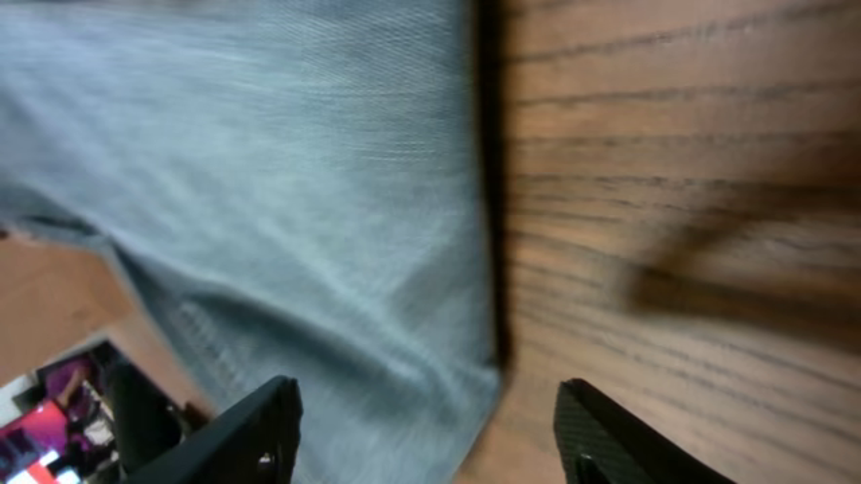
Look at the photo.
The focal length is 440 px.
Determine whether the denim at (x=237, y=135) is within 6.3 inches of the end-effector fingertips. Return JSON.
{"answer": true}
